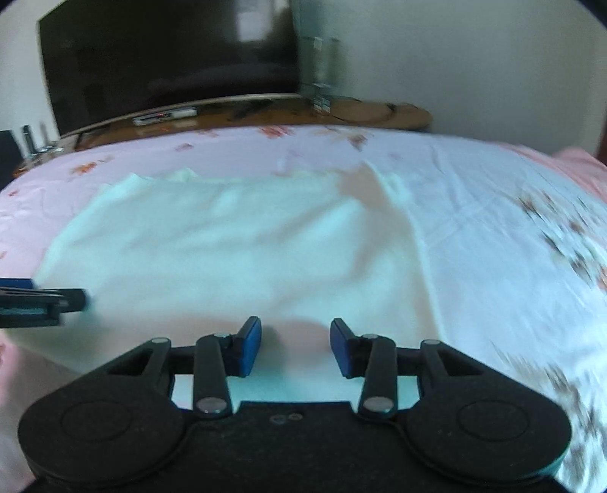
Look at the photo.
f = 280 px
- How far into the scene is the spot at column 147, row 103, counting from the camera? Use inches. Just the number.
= 33.8
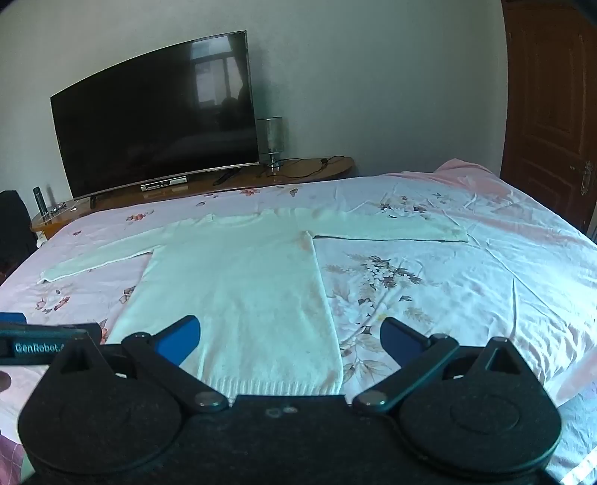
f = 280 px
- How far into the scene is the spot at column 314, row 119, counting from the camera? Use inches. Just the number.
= 57.3
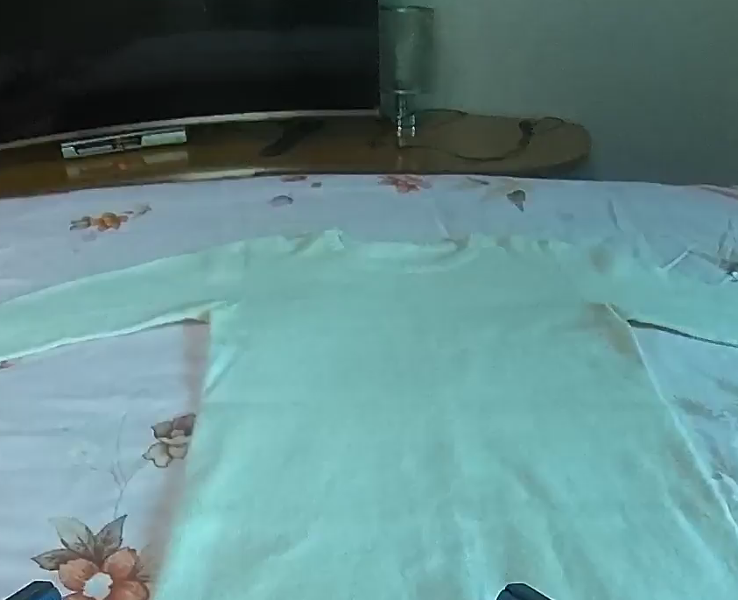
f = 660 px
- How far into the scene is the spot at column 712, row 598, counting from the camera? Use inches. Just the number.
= 12.7
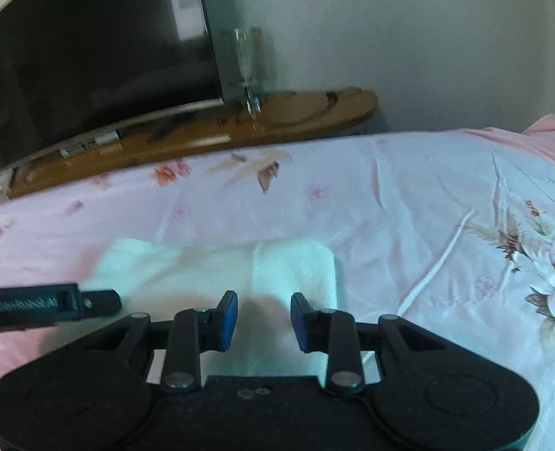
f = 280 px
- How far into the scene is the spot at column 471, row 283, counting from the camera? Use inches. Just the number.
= 7.5
